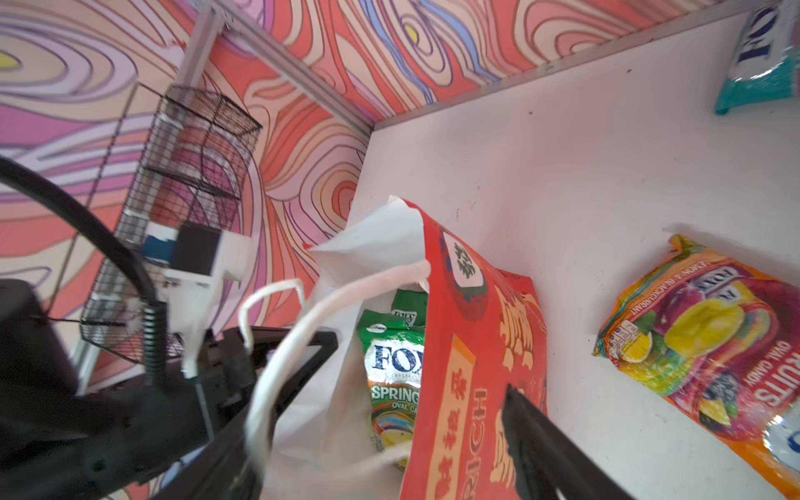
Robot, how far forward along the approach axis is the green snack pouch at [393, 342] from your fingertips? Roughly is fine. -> around 13 cm
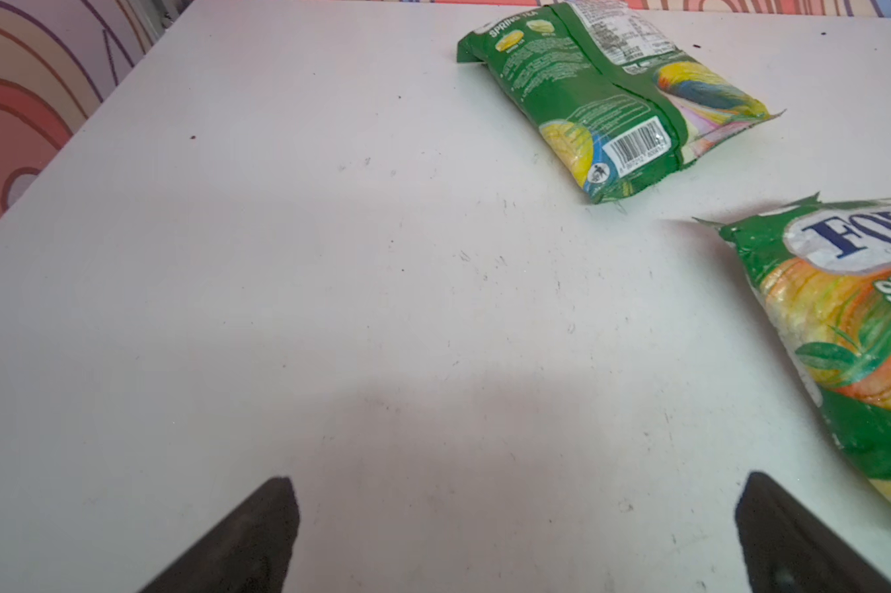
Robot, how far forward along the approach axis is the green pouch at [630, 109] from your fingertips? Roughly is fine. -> around 18 cm
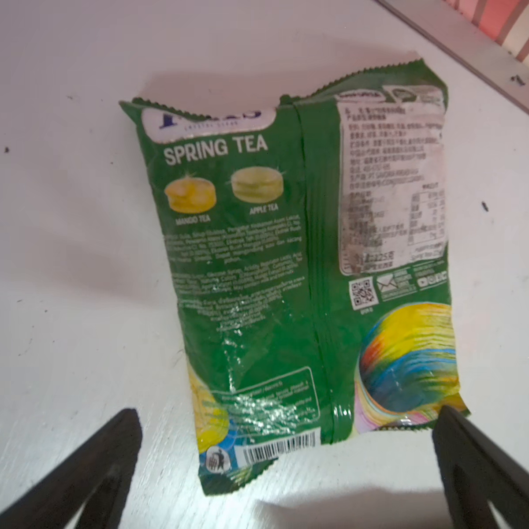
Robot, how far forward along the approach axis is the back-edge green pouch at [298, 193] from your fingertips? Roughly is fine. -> around 4 cm
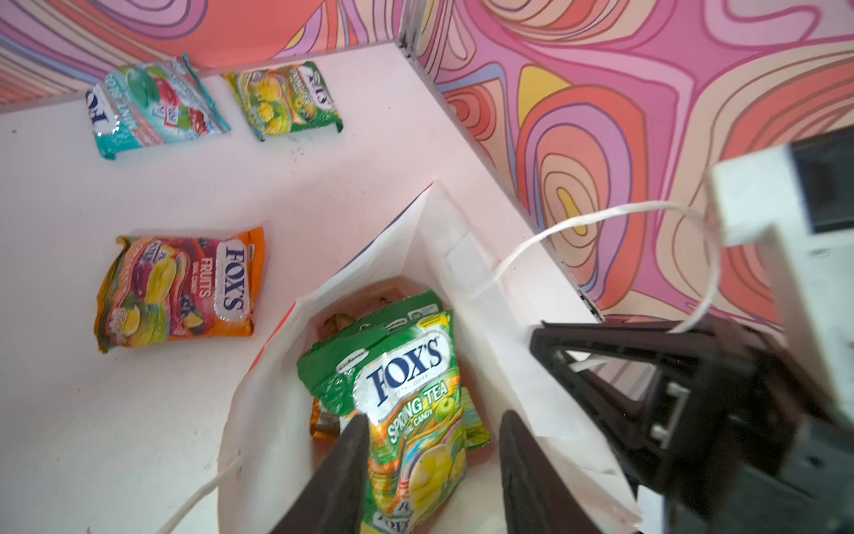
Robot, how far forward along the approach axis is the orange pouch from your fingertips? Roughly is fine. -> around 23 cm
